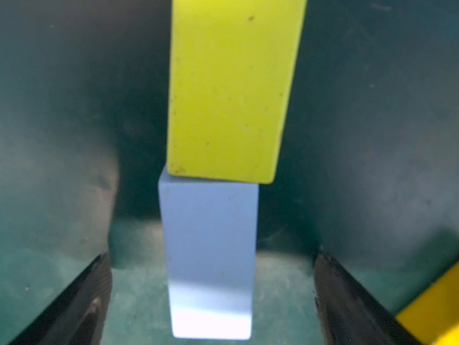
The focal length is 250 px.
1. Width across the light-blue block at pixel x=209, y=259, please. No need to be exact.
1 inch.
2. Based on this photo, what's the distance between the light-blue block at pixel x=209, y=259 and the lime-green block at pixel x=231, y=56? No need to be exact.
2 inches.
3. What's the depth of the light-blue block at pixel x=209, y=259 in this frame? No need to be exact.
3 inches.
